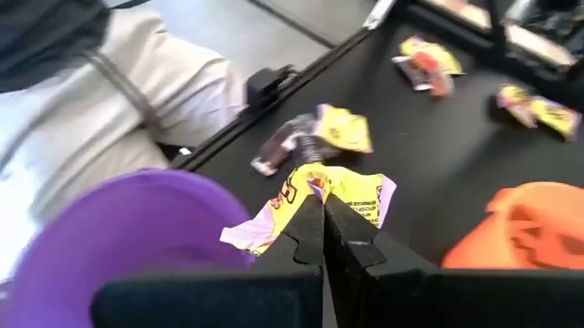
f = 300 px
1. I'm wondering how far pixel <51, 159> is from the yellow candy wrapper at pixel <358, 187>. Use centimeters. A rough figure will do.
51
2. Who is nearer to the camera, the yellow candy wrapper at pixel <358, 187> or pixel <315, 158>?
yellow candy wrapper at pixel <358, 187>
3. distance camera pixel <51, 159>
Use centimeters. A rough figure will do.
45
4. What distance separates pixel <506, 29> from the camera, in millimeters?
541
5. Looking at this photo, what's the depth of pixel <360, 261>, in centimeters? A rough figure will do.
6
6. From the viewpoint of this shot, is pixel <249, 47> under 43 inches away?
no
